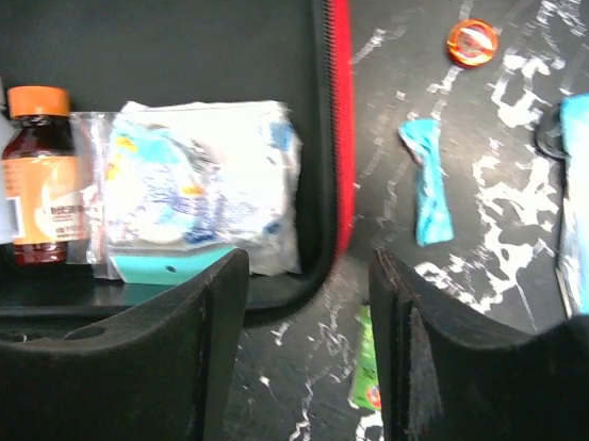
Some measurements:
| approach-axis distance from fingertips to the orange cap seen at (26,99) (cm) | 11.3 |
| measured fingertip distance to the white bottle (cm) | 21.7 |
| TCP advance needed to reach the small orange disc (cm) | 13.7 |
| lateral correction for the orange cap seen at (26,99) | left |
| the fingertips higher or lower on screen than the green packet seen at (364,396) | higher |
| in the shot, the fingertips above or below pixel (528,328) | above |
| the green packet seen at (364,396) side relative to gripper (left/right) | right |
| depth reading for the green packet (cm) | 24.4 |
